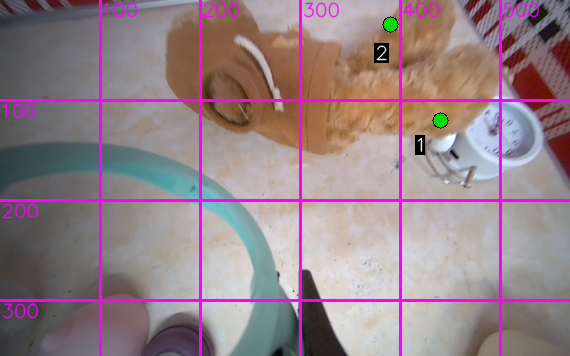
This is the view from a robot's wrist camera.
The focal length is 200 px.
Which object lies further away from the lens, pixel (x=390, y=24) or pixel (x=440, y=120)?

Pixel (x=390, y=24)

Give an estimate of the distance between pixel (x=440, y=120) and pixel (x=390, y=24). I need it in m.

Roughly 0.113 meters

